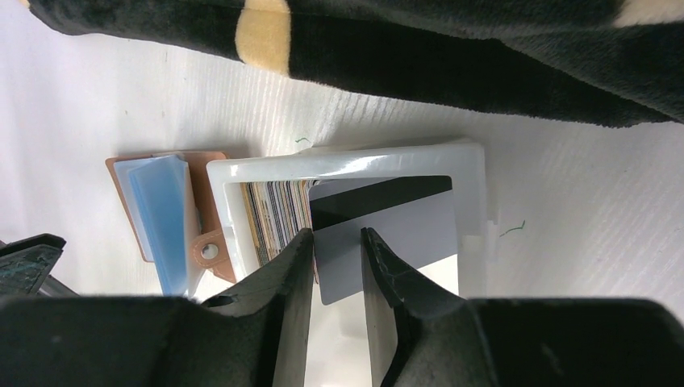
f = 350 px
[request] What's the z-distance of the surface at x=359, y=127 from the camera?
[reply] 20.7cm
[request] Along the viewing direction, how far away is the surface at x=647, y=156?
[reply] 15.4cm
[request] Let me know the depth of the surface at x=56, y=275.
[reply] 43.8cm
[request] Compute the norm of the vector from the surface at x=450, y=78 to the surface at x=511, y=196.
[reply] 7.1cm
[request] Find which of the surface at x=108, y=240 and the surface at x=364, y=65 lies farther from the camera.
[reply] the surface at x=108, y=240
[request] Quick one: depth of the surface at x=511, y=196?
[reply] 18.4cm
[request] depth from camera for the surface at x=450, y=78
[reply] 16.4cm
